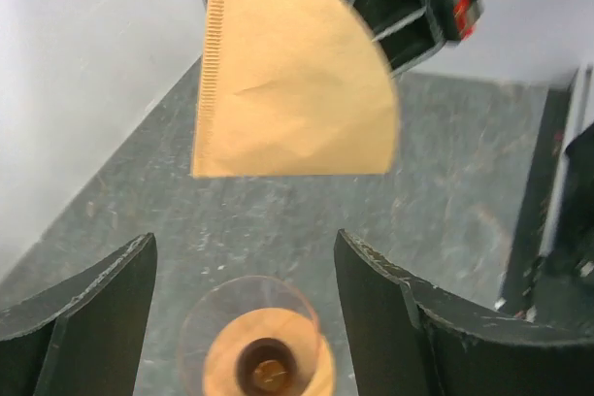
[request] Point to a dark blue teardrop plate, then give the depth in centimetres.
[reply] not found
